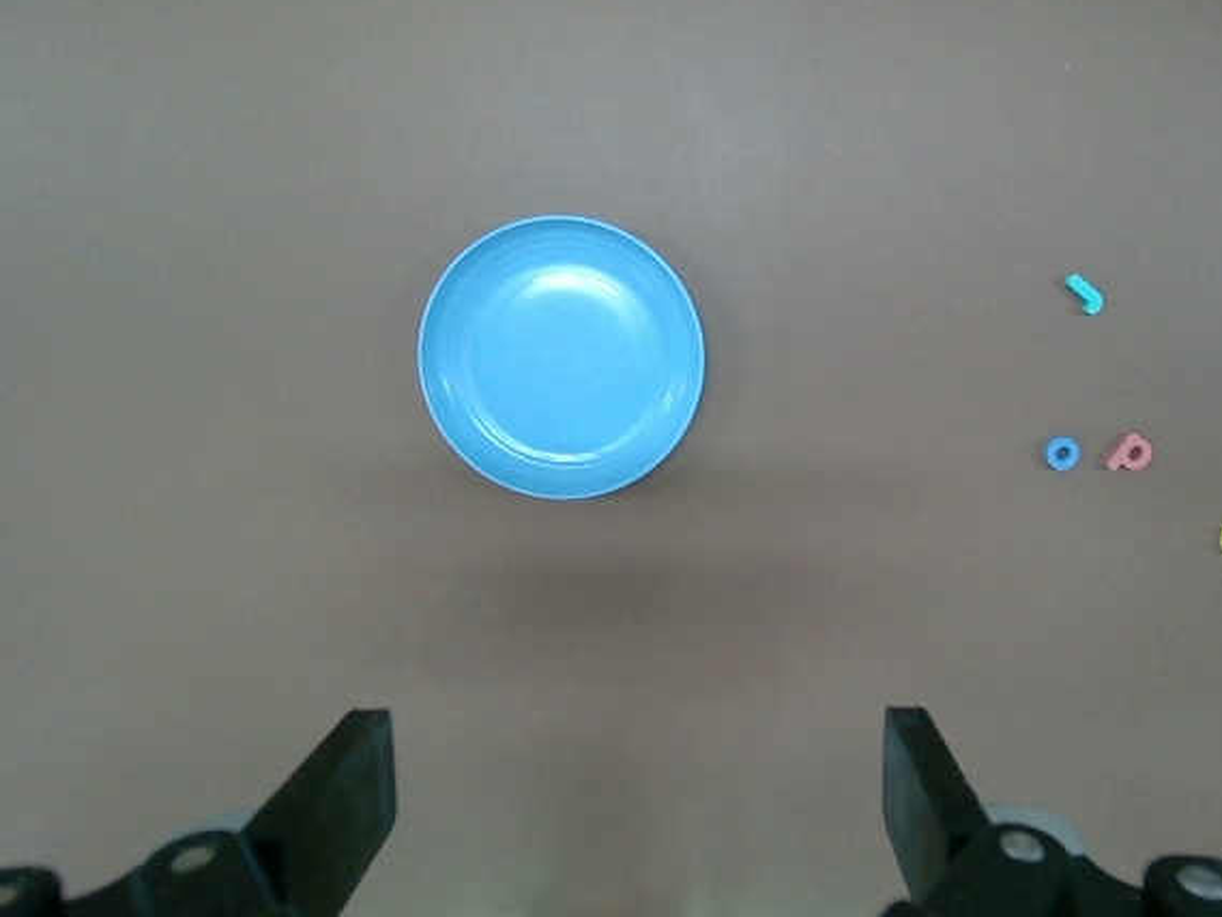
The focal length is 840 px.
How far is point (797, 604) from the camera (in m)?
0.637
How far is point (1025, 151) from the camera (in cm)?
58.6
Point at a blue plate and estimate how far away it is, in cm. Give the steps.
Location: (561, 331)
Edge pixels: (419, 356), (703, 356)
Size in the image = 703 - 419 = 284 px
Real size ≈ 19.7 cm
Depth = focal length × real size / size in the image = 840 × 19.7 / 284 = 58.3 cm
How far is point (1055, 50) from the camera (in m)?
0.575
